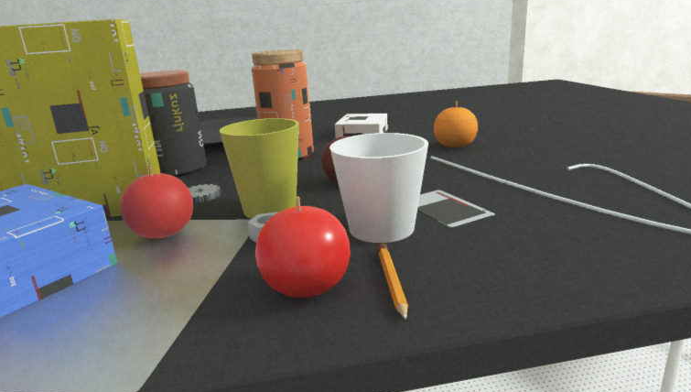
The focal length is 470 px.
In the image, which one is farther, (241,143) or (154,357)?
(241,143)

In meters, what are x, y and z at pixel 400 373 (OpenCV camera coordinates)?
(0.033, 0.105, 0.280)

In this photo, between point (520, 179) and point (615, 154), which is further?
point (615, 154)

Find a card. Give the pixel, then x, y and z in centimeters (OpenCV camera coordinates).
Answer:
[450, 209], at (10.5, 1.3, 47.3)

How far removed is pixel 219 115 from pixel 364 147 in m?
0.694

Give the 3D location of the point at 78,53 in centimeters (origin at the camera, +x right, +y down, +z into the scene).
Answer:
(-25.6, -13.6, 45.2)

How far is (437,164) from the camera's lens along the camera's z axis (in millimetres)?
619

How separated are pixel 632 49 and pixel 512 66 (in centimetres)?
41.7

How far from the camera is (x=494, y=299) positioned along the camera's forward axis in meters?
0.323

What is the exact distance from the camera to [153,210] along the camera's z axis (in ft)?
1.371

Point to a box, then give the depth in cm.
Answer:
(26, 247), 34.3 cm

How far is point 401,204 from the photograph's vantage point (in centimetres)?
39.9

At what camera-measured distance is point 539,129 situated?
76.2cm

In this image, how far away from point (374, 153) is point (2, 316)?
0.324 m

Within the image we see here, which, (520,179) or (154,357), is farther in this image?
(520,179)

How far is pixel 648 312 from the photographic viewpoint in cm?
30.1

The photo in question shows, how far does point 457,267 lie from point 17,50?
1.452ft

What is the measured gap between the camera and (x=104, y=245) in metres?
0.392

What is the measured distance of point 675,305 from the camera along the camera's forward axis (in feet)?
0.999

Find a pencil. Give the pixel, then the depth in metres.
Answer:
(393,280), 0.337 metres

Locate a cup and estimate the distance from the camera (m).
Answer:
[264,163], 0.450 m
